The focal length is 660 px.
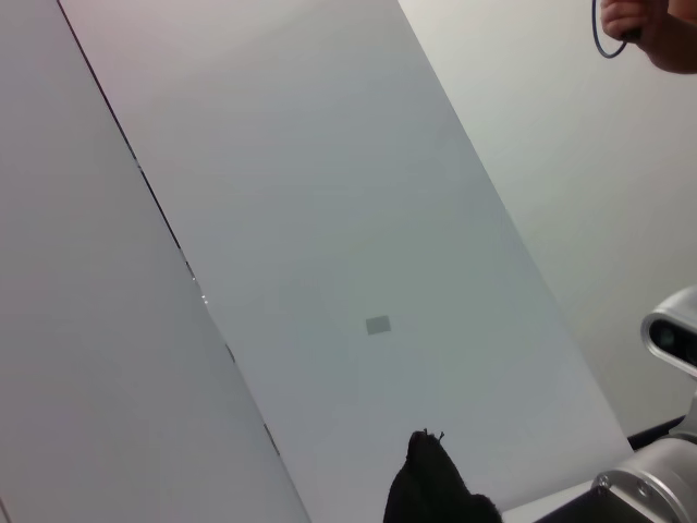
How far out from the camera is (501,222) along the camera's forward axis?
33.21 inches

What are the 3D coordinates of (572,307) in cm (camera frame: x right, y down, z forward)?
(54.2, 10.1, 156.7)

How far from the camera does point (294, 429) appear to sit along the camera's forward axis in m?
0.897

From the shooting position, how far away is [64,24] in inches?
36.52

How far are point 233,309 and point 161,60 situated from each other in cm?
35.9

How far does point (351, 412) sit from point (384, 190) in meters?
0.298

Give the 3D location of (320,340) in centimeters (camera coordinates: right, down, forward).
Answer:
(-2.8, 10.2, 88.8)

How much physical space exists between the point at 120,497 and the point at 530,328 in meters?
0.510

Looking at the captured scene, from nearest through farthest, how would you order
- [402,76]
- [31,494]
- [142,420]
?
[31,494]
[142,420]
[402,76]

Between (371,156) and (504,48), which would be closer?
(371,156)

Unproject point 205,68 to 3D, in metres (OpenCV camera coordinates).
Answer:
(-0.186, -0.269, 0.911)

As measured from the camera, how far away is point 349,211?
0.877 meters

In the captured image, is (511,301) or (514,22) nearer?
(511,301)

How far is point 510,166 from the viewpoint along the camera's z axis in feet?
5.214

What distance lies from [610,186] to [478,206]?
0.836 meters

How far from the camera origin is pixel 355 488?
883 mm

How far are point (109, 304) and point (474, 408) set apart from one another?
18.21 inches

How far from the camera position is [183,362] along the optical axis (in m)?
0.817

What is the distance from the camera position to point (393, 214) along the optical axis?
2.843 ft

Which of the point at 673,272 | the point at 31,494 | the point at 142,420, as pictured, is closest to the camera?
the point at 31,494

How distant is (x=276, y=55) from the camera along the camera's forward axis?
2.925 feet

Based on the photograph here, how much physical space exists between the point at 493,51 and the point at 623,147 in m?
0.377
